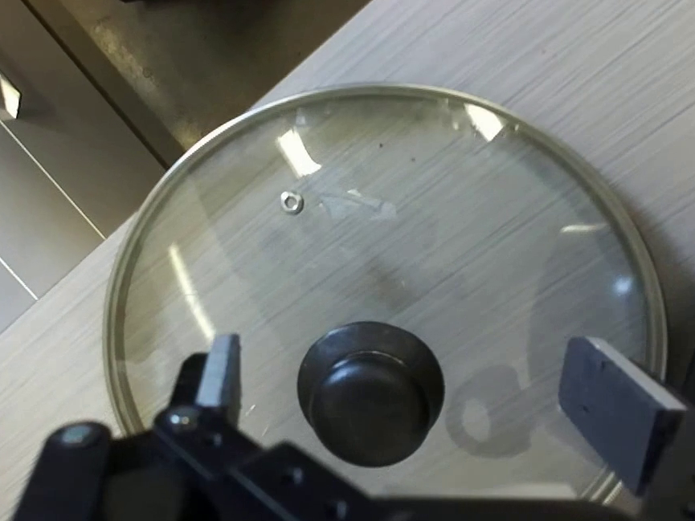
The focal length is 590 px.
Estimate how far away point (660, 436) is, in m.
0.122
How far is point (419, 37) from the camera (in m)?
0.240
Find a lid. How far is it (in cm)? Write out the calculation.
Pixel: (374, 203)
Opposite edges: (134, 223), (665, 354)
Apparent size = √((665 − 134)² + (354 − 223)²) = 547 px
Physical size ≈ 24.1 cm
Depth = focal length × physical size ÷ apparent size = 590 × 24.1 ÷ 547 = 26.0 cm
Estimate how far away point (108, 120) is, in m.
1.008
